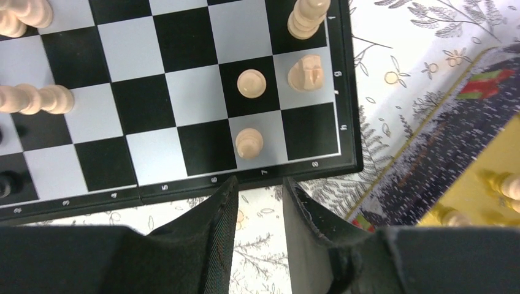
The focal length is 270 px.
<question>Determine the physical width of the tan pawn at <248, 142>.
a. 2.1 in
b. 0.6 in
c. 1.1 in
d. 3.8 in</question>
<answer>b</answer>
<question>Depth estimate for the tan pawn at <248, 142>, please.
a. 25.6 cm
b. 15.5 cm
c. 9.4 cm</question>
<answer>b</answer>
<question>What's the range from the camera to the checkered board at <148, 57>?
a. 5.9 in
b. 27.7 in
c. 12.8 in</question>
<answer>a</answer>
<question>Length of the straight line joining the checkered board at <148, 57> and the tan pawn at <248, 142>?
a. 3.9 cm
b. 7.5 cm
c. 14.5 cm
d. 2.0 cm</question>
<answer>b</answer>
